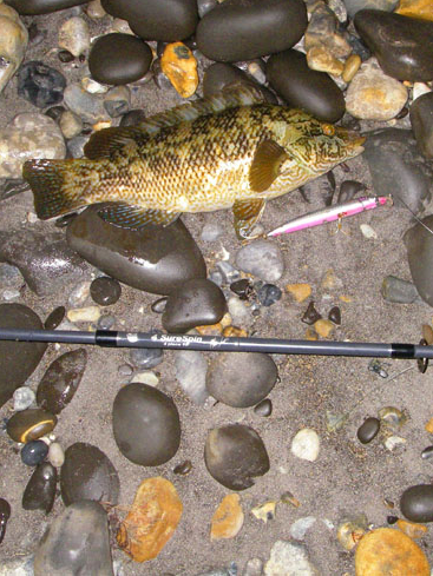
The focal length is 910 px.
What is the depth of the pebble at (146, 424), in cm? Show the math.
Edge pixels: (146, 384), (146, 466)
Physical size ≈ 8.0 cm
Apparent size = 466 - 384 = 82 px
Distance from the camera = focal length × physical size / apparent size = 910 × 8.0 / 82 = 88.8 cm
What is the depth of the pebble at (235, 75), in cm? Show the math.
Edge pixels: (201, 90), (276, 96)
Physical size ≈ 7.9 cm
Apparent size = √((276 - 201)² + (96 - 90)²) = 75 px
Distance from the camera = focal length × physical size / apparent size = 910 × 7.9 / 75 = 95.9 cm
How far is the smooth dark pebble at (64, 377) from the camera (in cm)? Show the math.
Edge pixels: (78, 348), (47, 411)
Physical size ≈ 6.6 cm
Apparent size = √((78 - 47)² + (411 - 348)²) = 70 px
Distance from the camera = focal length × physical size / apparent size = 910 × 6.6 / 70 = 85.8 cm
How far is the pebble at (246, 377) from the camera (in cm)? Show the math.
Edge pixels: (205, 378), (278, 378)
Physical size ≈ 7.3 cm
Apparent size = 278 - 205 = 73 px
Distance from the camera = focal length × physical size / apparent size = 910 × 7.3 / 73 = 91.0 cm
